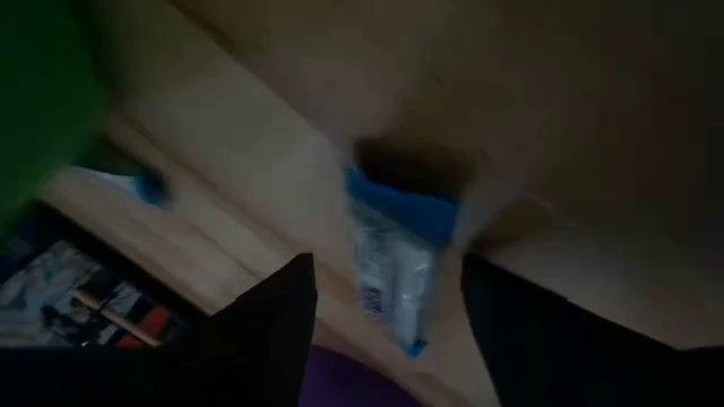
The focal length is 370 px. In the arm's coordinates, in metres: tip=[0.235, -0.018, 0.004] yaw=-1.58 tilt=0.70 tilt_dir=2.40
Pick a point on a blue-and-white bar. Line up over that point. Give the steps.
Blue-and-white bar: at (395, 271)
Going straight down, the gripper lands at: (403, 262)
Gap right in the image ~ -0.002 m
Gap up in the image ~ -0.007 m
Image right, in the arm's axes = (cos(yaw), sin(yaw)) = (cos(-1.58), sin(-1.58)) = (-0.009, -1.000)
Image up, in the arm's axes = (-sin(yaw), cos(yaw)) = (1.000, -0.009)
Move = gap right * image right + gap up * image up = -0.002 * (-0.009, -1.000) + (-0.007) * (1.000, -0.009) = (-0.007, 0.002) m
Target = tip + move = (0.235, -0.018) + (-0.007, 0.002) = (0.228, -0.016) m
Distance to move = sqrt((-0.007)**2 + 0.002**2) = 0.007 m
Lined up already (within 0.02 m)? 0.007 < 0.02, so yes
